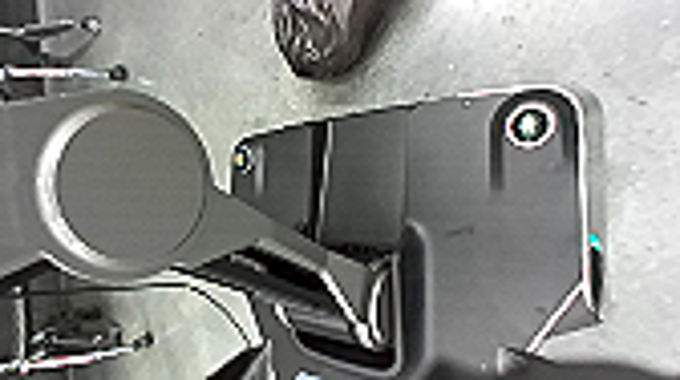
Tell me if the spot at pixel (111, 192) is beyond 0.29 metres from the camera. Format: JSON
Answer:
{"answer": false}
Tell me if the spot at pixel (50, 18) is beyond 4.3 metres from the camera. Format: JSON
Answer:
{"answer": false}
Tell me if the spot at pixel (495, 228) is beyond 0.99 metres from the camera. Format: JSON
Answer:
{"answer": false}
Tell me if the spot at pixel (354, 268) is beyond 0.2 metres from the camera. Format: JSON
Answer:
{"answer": true}
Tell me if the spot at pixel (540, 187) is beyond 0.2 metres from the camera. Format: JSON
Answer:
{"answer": true}
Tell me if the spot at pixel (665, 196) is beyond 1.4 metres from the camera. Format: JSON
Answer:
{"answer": false}
